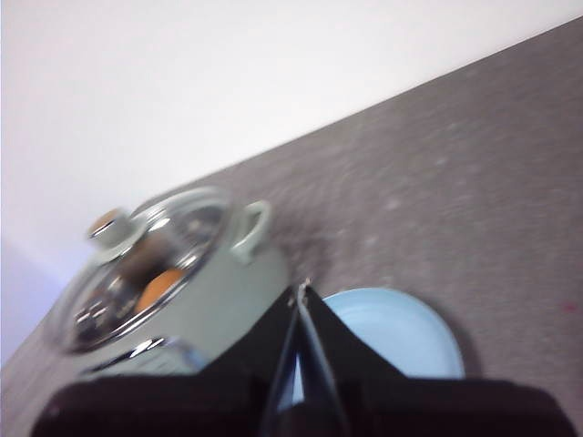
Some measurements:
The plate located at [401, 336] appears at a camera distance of 36 centimeters.
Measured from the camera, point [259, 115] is 85 centimeters away.
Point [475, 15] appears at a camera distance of 64 centimeters.
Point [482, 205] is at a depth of 43 centimeters.
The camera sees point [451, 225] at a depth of 43 centimeters.
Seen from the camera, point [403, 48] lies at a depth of 70 centimeters.
